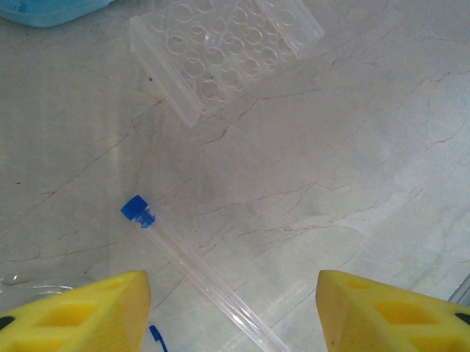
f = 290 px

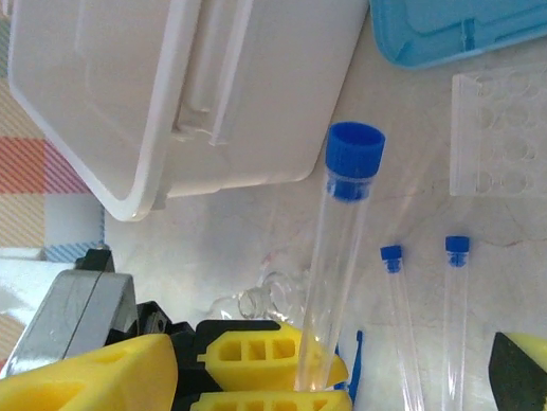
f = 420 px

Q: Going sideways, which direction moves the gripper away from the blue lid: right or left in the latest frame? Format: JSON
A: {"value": "left"}
